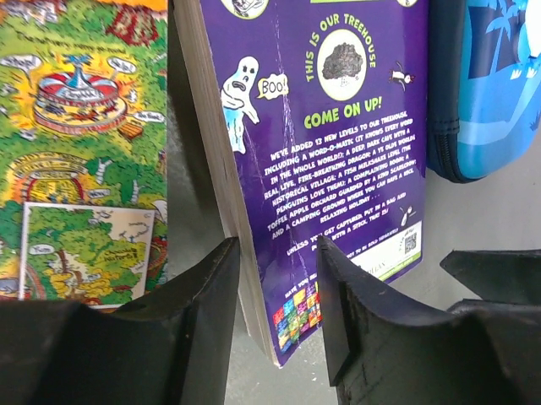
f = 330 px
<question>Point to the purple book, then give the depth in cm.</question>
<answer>(338, 126), 15 cm</answer>
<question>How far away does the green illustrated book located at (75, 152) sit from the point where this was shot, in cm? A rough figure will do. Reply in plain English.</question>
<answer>About 10 cm.</answer>
